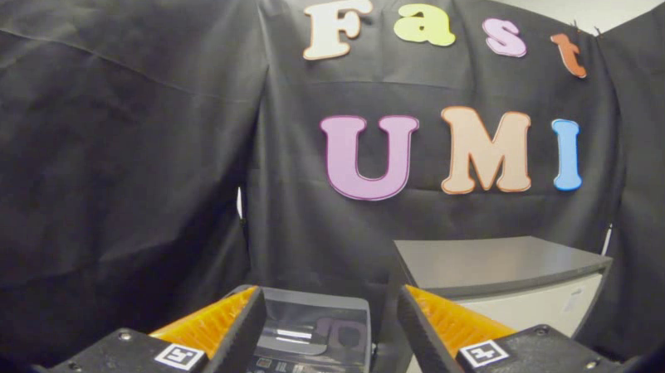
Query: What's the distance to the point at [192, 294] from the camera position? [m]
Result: 0.577 metres
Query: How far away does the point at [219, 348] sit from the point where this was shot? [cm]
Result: 7.8 centimetres
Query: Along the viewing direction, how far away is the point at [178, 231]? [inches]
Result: 20.8 inches
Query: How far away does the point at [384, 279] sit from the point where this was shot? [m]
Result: 0.810 metres
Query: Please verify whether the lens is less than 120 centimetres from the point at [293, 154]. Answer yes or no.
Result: yes
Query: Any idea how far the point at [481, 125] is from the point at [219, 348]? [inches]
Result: 33.5 inches
